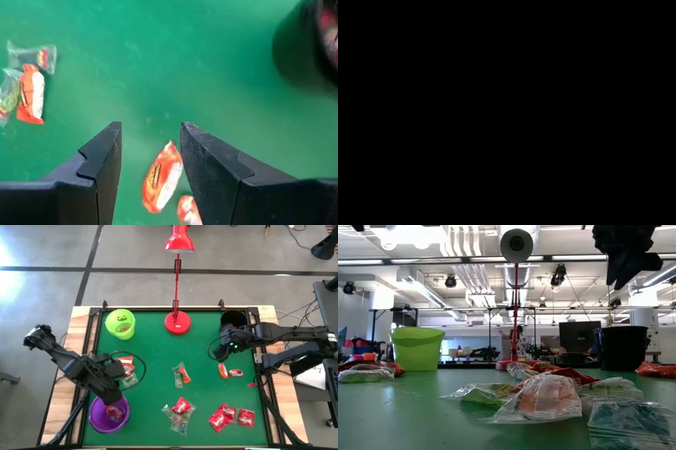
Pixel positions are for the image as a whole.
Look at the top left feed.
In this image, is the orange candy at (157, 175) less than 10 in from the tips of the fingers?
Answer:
yes
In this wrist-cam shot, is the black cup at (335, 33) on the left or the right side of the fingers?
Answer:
right
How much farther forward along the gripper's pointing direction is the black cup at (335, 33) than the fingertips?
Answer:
152 mm
